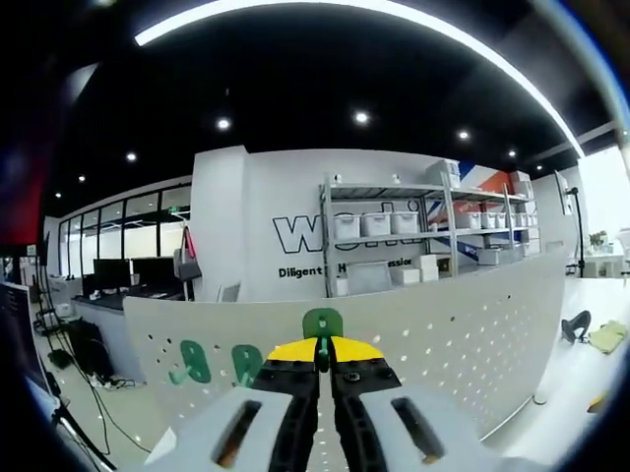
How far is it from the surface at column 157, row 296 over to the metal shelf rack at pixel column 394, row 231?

2.65 m

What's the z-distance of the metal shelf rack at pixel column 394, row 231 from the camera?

2.12 m

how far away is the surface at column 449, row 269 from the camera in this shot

2.48 m

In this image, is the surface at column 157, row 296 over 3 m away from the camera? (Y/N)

N

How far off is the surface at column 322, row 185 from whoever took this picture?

2.64 m

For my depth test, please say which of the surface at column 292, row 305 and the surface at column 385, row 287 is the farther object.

the surface at column 385, row 287

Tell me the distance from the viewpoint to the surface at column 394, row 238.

2.07 m

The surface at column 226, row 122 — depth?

1.88 m

